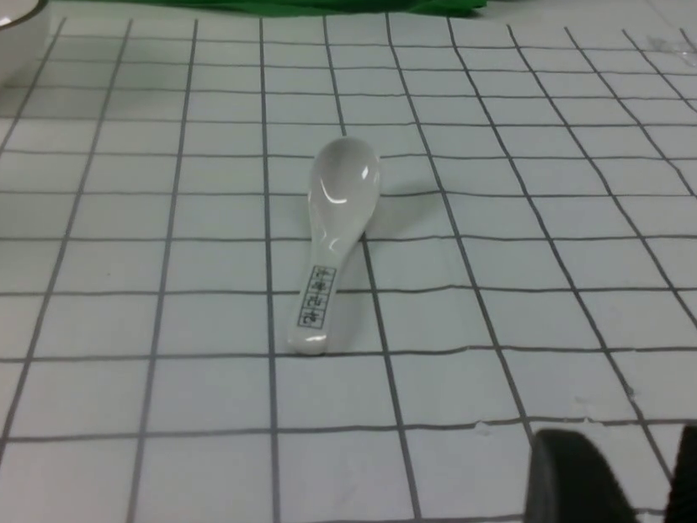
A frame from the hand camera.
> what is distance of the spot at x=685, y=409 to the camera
30.8 cm.
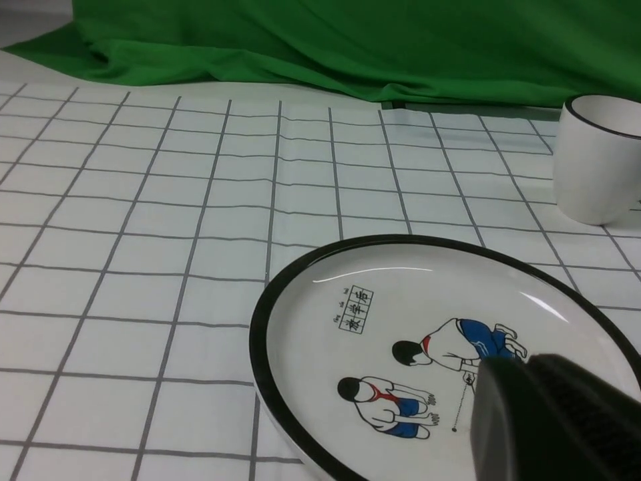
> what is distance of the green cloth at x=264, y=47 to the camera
60.8 cm.
